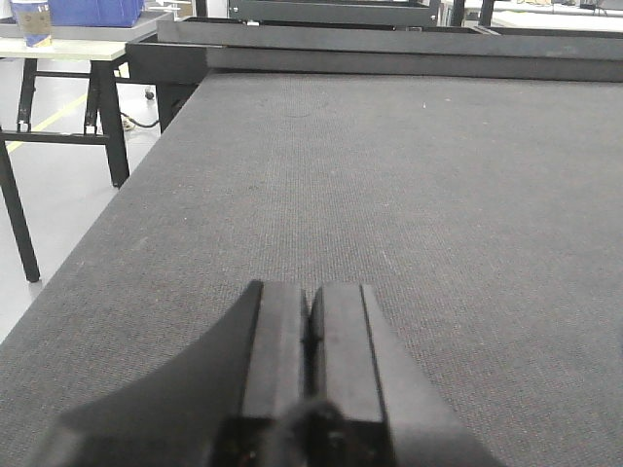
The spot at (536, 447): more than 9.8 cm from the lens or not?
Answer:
yes
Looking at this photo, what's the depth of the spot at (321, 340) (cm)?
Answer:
I'd estimate 9.2 cm.
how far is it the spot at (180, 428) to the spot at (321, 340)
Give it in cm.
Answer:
3.6 cm
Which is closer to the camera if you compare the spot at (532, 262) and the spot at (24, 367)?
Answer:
The spot at (24, 367) is the nearer one.
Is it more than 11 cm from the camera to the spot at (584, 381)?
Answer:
yes
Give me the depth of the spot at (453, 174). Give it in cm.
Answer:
Maybe 52.2 cm.
